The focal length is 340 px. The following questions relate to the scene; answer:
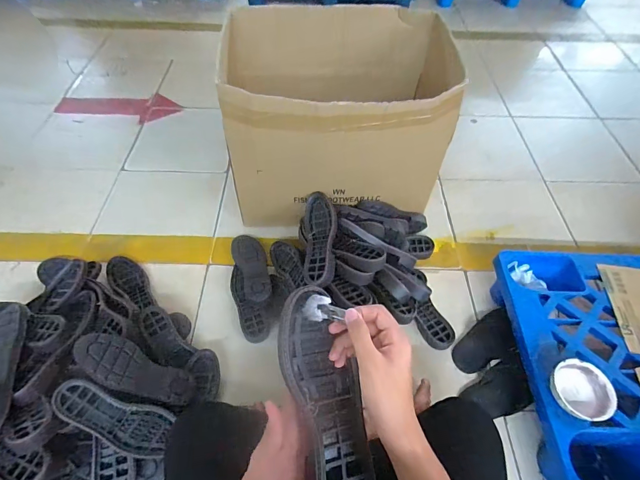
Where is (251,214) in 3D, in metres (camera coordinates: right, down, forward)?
(-0.213, -0.080, 1.073)

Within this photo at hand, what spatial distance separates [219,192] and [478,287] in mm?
939

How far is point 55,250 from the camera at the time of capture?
108.7cm

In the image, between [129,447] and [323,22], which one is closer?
[129,447]

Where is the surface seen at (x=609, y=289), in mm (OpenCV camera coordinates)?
(760, 131, 902)

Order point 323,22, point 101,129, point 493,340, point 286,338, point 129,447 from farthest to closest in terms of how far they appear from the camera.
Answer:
1. point 101,129
2. point 323,22
3. point 493,340
4. point 129,447
5. point 286,338

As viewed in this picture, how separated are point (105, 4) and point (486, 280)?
250.9 centimetres

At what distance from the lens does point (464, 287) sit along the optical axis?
1.060 metres

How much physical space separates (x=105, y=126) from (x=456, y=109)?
1.335 m

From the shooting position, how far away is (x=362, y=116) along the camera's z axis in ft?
2.438

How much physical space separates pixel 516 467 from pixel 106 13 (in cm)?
268.3

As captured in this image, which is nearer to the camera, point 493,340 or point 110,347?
point 110,347

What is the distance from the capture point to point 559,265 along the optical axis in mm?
966

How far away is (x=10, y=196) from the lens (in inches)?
45.44

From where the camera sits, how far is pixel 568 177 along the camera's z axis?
1816 mm

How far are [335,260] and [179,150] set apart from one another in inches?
33.36

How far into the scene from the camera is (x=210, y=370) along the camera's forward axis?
84.7 centimetres

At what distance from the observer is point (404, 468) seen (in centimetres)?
34.4

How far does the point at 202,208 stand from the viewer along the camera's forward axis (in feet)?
3.909

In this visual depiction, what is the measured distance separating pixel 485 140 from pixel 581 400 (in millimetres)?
1057

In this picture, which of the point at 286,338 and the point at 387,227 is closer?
the point at 286,338

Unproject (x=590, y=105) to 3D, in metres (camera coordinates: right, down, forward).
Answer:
(1.352, -0.674, 1.719)

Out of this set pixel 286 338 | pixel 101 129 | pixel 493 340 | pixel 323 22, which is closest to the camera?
pixel 286 338
